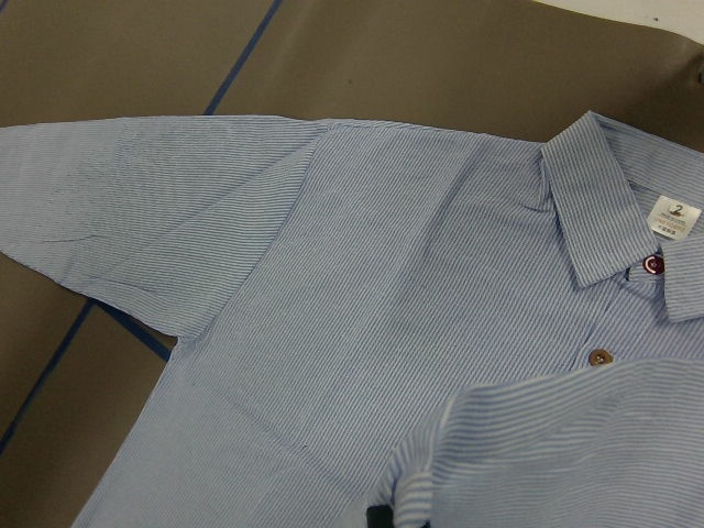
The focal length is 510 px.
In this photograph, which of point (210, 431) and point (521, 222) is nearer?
point (521, 222)

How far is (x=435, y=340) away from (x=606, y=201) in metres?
0.150

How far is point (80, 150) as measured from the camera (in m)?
0.532

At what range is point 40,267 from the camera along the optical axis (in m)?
0.509

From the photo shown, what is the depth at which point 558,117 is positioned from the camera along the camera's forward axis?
37.5cm

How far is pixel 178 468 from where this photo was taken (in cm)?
40.3

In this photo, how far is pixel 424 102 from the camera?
0.415m

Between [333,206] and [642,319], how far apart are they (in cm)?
23.6

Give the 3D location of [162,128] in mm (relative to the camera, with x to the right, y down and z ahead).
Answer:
(-189, -133, 502)

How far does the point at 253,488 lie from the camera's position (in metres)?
0.377

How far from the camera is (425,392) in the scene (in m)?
0.354

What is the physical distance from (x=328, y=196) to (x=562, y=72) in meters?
0.203

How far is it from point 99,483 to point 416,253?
1.065 ft

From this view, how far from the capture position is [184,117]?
0.495 meters

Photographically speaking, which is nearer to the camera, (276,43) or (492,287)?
(492,287)

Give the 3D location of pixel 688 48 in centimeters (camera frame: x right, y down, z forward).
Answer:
(23.4, -14.9, 35.3)

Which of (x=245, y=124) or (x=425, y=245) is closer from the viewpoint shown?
(x=425, y=245)

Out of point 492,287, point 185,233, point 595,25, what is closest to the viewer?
point 492,287

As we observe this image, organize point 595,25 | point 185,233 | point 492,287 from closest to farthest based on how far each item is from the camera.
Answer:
point 492,287 < point 595,25 < point 185,233

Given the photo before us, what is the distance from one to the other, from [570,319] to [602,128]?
0.458ft

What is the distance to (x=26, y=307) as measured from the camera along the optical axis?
0.503 meters

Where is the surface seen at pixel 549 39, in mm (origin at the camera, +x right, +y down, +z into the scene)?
(151, -172, 392)

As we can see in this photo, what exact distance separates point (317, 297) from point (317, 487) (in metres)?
0.138
